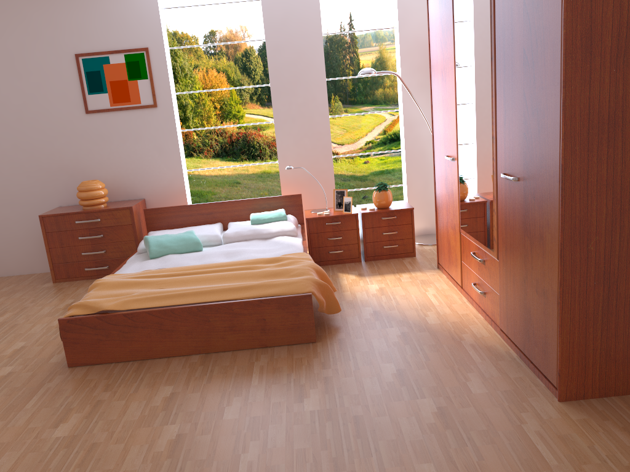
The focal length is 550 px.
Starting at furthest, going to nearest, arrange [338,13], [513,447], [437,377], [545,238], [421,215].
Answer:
[338,13] → [421,215] → [437,377] → [545,238] → [513,447]

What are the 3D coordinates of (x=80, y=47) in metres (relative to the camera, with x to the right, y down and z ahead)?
(-2.07, -1.66, 4.80)

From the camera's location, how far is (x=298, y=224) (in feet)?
15.8

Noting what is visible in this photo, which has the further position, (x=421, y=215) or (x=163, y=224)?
(x=421, y=215)

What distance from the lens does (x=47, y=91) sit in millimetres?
4877

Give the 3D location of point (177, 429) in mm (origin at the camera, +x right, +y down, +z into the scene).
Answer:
(-604, 850, 2396)

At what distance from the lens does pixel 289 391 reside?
8.63ft

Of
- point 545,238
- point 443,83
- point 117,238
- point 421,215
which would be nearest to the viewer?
point 545,238

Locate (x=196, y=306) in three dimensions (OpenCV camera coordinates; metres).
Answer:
(-0.66, 0.40, 3.06)

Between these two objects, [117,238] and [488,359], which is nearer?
[488,359]

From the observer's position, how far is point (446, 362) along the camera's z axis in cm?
277

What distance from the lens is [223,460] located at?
2151 millimetres

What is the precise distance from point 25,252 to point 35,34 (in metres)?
2.00

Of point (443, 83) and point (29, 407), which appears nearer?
point (29, 407)

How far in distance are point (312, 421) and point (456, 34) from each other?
2.35 m

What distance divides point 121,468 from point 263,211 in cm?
303

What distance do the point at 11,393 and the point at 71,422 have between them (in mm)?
581

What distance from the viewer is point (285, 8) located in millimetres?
4798

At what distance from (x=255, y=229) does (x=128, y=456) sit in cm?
243

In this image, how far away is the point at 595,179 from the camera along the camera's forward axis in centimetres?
211

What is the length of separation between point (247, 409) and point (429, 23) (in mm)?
2864

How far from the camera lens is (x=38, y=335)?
3.65 meters

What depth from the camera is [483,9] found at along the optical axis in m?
2.76
